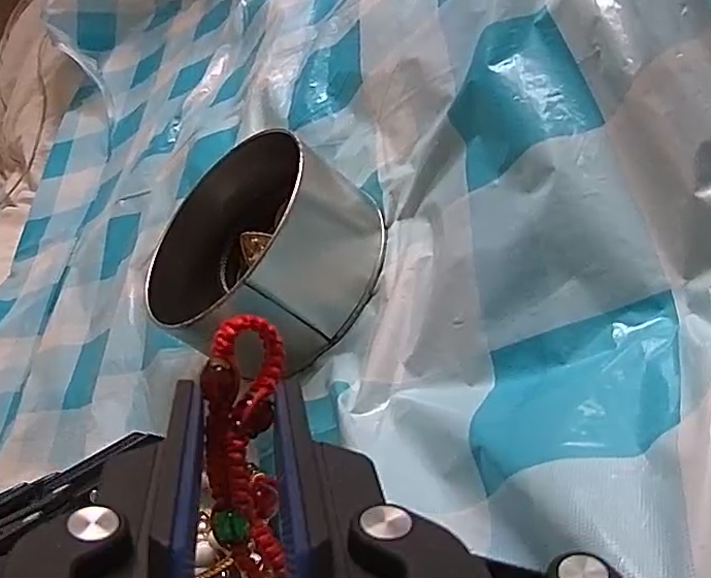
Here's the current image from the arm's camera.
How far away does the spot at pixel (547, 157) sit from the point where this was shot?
Approximately 0.187 m.
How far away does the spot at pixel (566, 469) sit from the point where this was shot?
Approximately 0.125 m.
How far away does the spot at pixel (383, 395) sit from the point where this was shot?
Approximately 0.201 m.
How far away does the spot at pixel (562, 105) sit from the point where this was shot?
Approximately 0.190 m.
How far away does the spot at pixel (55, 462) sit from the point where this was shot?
Approximately 0.367 m.
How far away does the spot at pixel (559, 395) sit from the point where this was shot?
Approximately 0.152 m.
